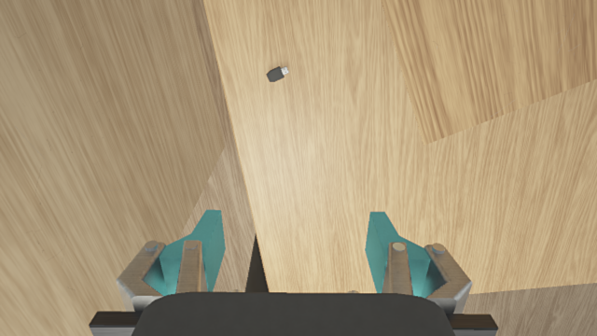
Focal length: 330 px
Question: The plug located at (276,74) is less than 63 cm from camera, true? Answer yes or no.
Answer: yes

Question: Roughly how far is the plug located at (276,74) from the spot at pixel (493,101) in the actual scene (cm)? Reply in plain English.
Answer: roughly 26.7 cm

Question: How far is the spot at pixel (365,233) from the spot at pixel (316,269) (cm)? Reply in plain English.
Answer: 10.0 cm or so.

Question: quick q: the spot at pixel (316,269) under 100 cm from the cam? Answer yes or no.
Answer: yes

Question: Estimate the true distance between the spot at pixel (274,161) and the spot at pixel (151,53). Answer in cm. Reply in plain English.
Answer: Approximately 53.2 cm.

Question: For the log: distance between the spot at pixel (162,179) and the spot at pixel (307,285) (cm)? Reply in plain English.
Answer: Straight line: 43.1 cm.

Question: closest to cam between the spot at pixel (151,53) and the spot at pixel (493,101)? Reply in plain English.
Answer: The spot at pixel (493,101) is closest.

